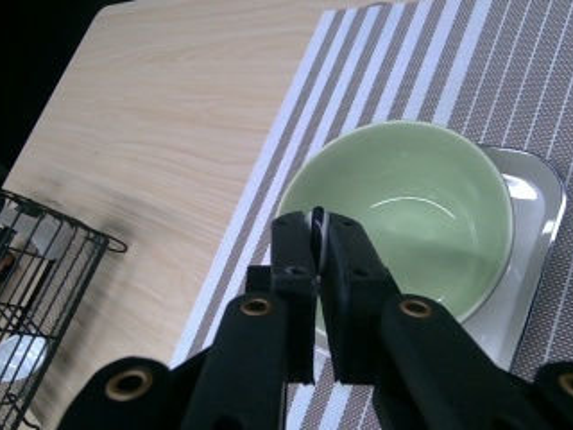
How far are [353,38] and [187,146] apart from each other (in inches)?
7.70

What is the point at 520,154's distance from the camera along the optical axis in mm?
226

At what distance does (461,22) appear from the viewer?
298 mm

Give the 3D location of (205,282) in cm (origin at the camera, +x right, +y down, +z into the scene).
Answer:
(-7.0, 5.8, 33.2)

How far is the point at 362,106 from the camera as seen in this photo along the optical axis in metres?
0.315

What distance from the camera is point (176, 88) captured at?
46.0cm

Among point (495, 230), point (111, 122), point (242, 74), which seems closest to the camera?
point (495, 230)

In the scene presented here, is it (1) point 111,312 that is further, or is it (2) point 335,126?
(1) point 111,312

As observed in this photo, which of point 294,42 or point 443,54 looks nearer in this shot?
point 443,54

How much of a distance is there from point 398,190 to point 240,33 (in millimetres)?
294

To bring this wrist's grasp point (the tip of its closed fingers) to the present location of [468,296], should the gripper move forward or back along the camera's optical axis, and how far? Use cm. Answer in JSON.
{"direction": "forward", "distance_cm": 8.0}

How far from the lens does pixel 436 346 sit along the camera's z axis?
0.061 m

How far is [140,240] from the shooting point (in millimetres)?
393

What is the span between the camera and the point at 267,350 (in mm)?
61

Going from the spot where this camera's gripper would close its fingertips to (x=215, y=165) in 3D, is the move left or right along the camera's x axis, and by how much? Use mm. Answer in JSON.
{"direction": "left", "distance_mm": 74}

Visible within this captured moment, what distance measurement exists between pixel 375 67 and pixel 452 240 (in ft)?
0.550

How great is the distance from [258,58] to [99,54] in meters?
0.354

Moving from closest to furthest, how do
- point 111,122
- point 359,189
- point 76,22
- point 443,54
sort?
point 359,189, point 443,54, point 111,122, point 76,22

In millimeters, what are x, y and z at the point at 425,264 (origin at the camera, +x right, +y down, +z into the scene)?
(83, 29, 235)

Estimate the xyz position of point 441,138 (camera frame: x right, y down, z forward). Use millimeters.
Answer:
(80, -39, 204)

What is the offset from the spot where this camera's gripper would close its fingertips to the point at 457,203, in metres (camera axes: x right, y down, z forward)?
(0.092, -0.013, 0.112)

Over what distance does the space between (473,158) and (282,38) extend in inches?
10.64

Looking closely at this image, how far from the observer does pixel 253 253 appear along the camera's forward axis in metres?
0.316

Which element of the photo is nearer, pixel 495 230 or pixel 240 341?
pixel 240 341

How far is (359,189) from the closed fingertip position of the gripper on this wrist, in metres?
0.141

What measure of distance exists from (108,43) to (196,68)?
25.4 centimetres

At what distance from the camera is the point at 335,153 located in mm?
231
